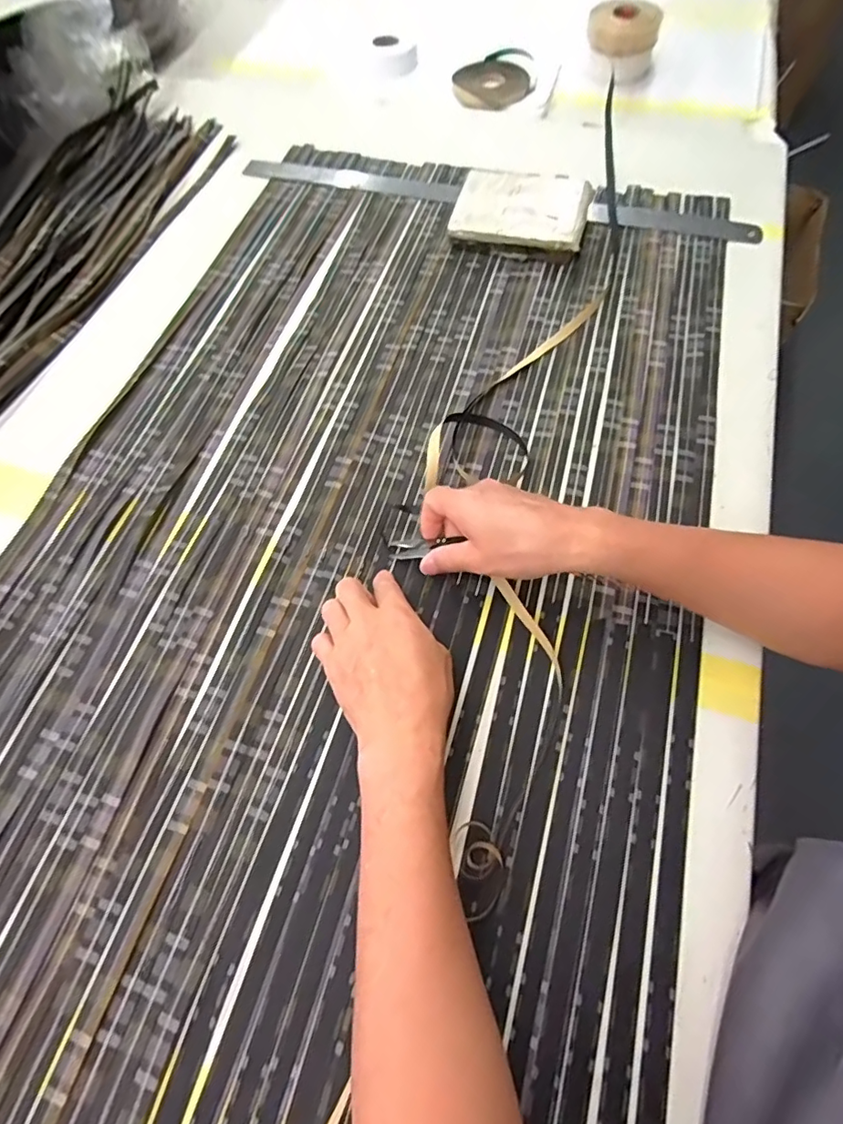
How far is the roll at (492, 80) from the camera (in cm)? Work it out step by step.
Endpoints: (455, 95), (532, 59)
True size ~ 12.2 cm
Size in the image = sqrt((532 - 455)**2 + (95 - 59)**2) = 85 px
Focal length ~ 540 px
Distance from the camera = focal length * true size / size in the image = 540 * 12.2 / 85 = 77.5 cm
